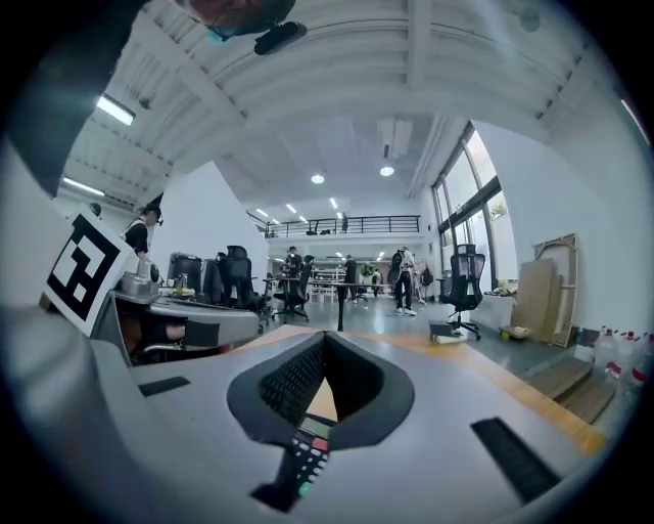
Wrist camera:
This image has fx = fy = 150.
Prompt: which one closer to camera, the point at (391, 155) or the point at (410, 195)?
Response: the point at (391, 155)

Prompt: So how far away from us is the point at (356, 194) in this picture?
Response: 6.7 metres

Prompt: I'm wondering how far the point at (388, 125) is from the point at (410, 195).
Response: 3.4 metres

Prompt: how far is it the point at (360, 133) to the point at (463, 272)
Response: 4.5 metres

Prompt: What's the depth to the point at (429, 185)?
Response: 5.1 metres

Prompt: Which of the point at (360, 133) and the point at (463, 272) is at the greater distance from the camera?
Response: the point at (360, 133)

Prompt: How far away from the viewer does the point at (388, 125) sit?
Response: 3.4 metres

